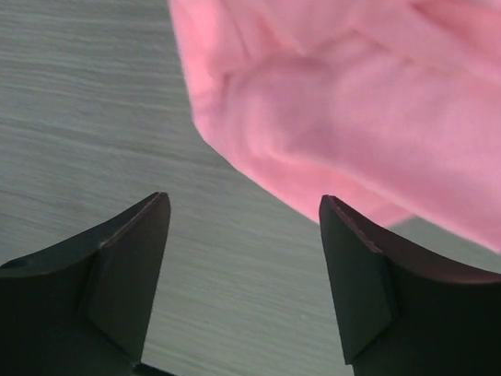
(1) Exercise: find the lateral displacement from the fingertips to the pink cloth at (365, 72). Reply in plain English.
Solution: Compared with the fingertips, the pink cloth at (365, 72) sits off to the side by 0.062 m to the right.
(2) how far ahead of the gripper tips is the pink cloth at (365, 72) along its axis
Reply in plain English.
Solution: Along the gripper's pointing direction, the pink cloth at (365, 72) lies ahead of the fingertips by 0.072 m.
